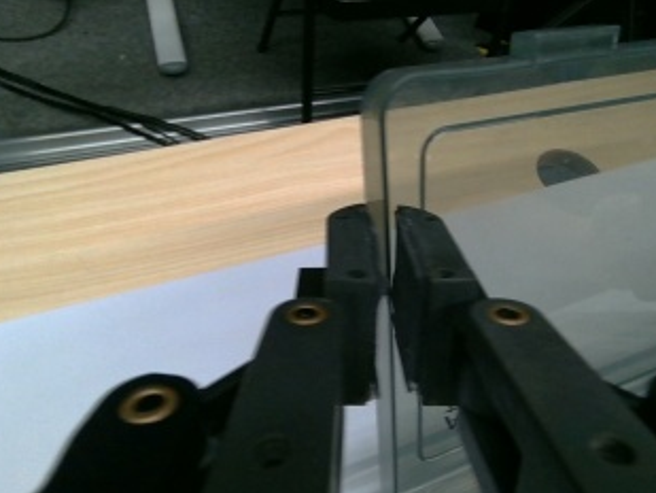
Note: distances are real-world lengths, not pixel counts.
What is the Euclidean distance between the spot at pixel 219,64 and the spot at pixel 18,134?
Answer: About 0.503 m
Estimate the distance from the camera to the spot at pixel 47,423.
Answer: About 0.177 m
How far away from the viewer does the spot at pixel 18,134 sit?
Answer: About 1.052 m
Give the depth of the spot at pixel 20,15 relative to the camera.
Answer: About 1.243 m
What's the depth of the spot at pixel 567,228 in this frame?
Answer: About 0.144 m
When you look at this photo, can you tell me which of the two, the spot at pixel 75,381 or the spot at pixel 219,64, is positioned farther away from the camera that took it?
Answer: The spot at pixel 219,64
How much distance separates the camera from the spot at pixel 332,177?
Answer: About 0.280 m
